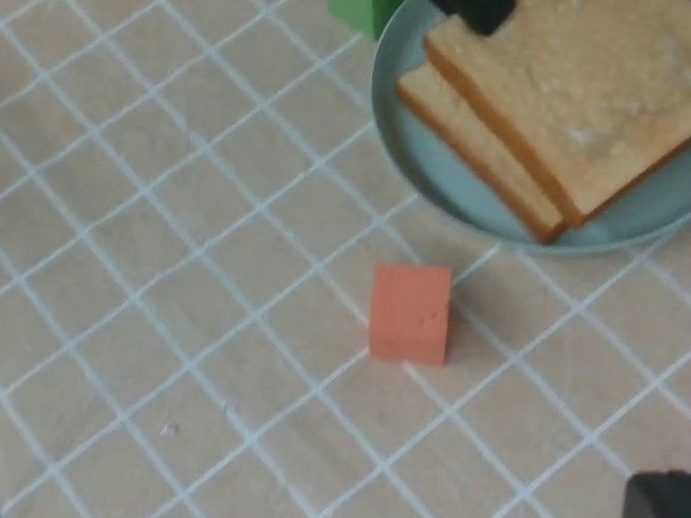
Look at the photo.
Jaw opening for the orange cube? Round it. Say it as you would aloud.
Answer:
Three centimetres
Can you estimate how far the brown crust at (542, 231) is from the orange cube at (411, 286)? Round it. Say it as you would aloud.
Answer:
Seven centimetres
